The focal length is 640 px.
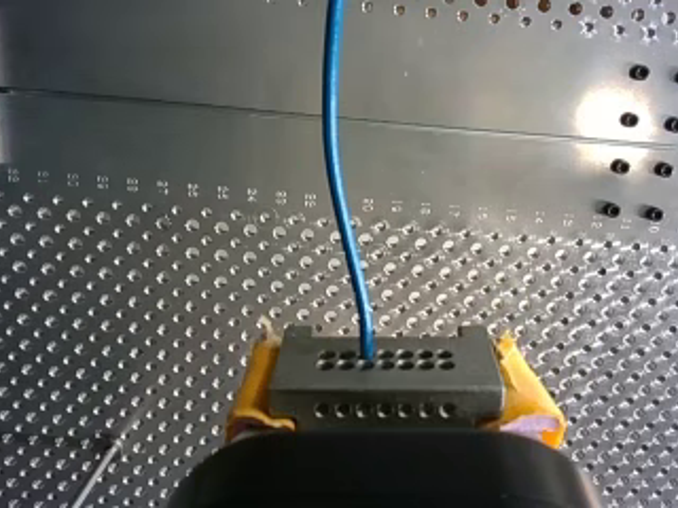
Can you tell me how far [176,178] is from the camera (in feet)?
1.446

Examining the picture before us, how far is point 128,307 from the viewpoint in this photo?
46.8 centimetres

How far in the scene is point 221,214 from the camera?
0.446 meters

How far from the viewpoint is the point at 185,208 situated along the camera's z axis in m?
0.446

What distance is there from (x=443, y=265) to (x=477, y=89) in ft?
0.398

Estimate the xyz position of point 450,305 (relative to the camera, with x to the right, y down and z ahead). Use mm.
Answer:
(81, 38, 457)

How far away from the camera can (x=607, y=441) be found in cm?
48.3

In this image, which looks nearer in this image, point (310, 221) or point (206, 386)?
point (310, 221)

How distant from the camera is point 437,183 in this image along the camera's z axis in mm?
433

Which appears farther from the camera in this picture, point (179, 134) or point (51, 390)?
point (51, 390)

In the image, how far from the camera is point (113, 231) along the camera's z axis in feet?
1.487

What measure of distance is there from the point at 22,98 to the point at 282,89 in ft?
0.554

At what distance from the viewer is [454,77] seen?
16.26 inches

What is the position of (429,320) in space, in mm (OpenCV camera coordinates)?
(66, 49, 461)

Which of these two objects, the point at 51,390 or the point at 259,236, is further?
the point at 51,390

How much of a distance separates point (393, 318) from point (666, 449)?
0.795ft

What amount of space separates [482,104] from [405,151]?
0.190ft
